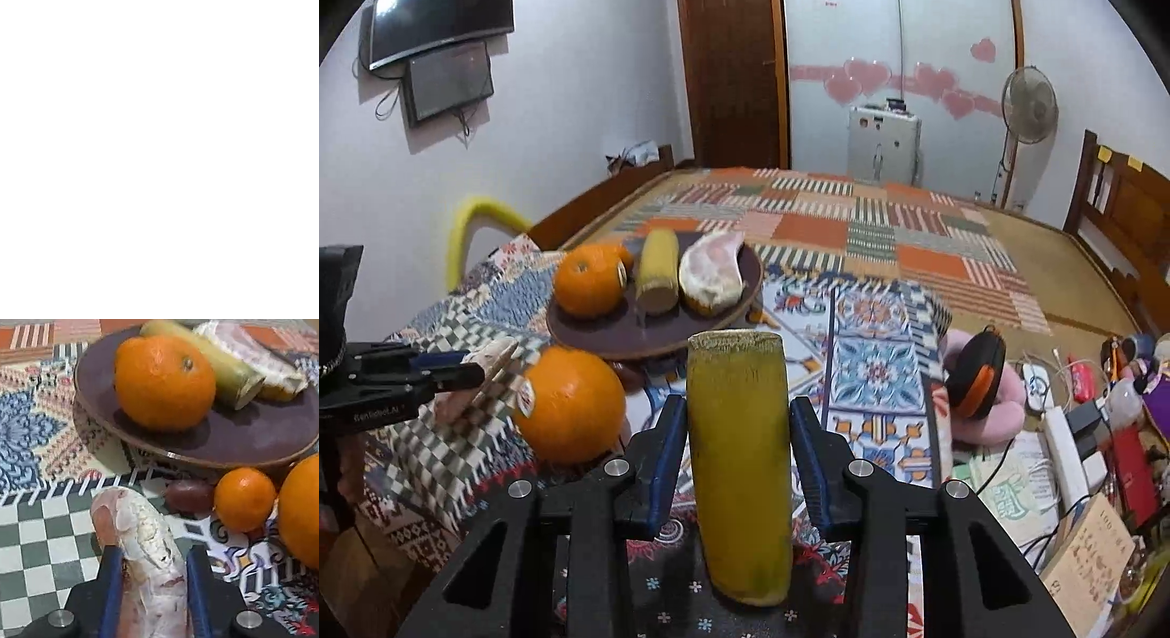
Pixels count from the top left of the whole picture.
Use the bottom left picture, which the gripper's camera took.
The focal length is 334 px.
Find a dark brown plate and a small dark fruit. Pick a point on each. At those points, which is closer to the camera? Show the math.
Dark brown plate: pixel (243, 441), depth ≈ 22.0 cm
Small dark fruit: pixel (188, 495), depth ≈ 18.2 cm
Comparison: 18.2 < 22.0
Answer: small dark fruit
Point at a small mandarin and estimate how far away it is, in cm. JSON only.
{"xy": [243, 499], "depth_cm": 16.6}
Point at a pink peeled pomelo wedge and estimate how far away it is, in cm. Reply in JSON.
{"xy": [146, 588], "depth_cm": 11.0}
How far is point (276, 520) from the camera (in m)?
0.190
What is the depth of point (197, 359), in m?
0.195
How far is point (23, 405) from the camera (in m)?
0.242
